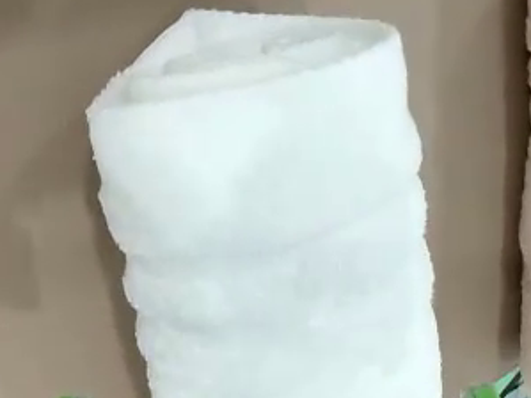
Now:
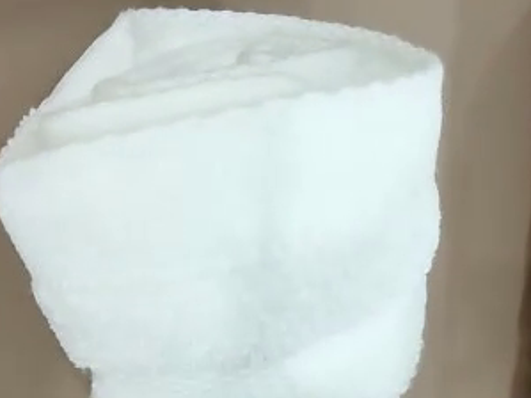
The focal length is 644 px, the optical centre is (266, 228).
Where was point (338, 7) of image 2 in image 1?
[343, 2]
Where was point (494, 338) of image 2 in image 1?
[481, 277]
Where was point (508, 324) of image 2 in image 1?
[492, 264]
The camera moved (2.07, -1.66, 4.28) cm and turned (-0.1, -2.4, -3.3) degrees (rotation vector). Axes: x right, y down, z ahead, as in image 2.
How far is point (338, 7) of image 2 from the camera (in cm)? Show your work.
Same point in image 1: (343, 2)
Lens distortion: too large to triangulate
Depth ~ 17.4 cm
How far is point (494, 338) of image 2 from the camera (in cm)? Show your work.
Same point in image 1: (481, 277)
Lens distortion: too large to triangulate
Depth ~ 25.6 cm
